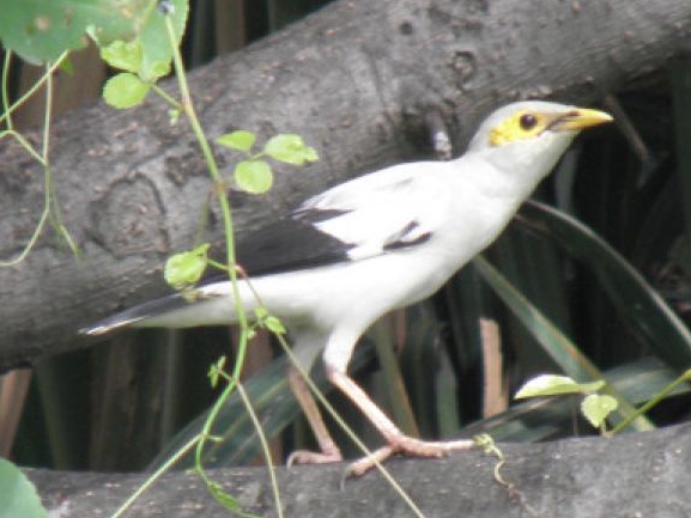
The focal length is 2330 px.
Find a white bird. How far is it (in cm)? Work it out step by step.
Position in the image: (374, 255)
Endpoints: (90, 333), (589, 109)
Size in pixels = √((589 − 90)² + (333 − 109)²) = 547 px
Actual size ≈ 25.2 cm
Distance = focal length × actual size ÷ size in pixels = 2330 × 25.2 ÷ 547 = 107.3 cm
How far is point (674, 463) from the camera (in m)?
0.82
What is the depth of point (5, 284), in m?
0.94
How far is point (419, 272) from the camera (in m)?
1.09
